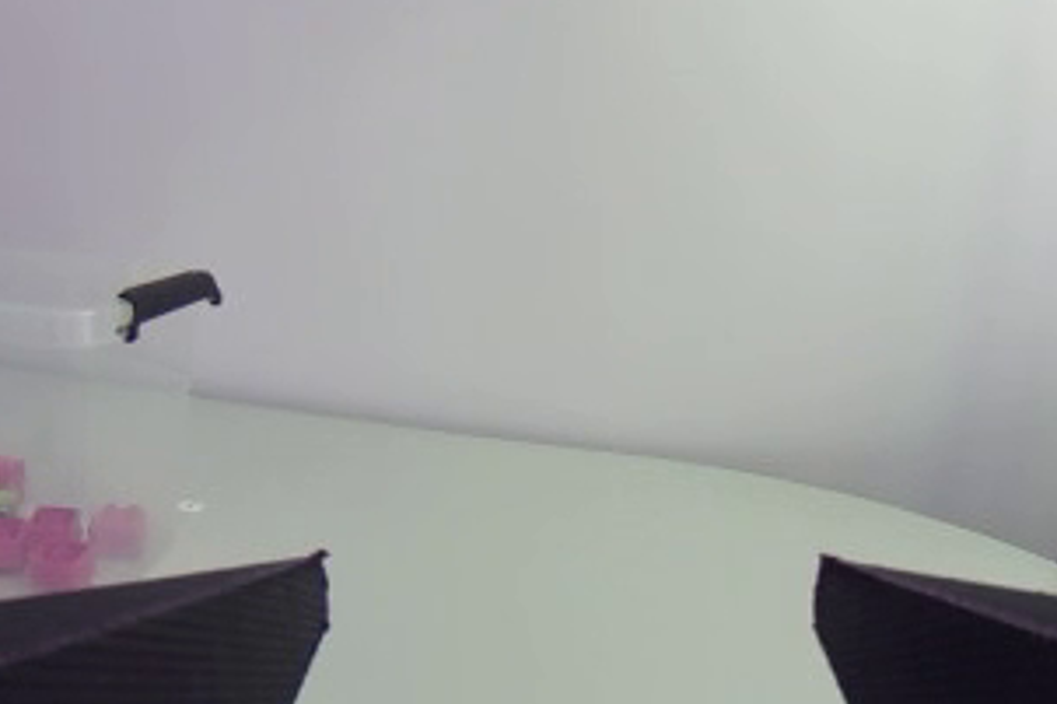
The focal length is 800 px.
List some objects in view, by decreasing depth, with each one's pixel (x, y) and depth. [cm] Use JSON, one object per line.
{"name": "small colored cube", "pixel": [117, 530], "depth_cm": 38.3}
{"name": "small colored cube", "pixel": [54, 565], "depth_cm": 35.5}
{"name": "small colored cube", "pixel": [50, 523], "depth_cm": 34.1}

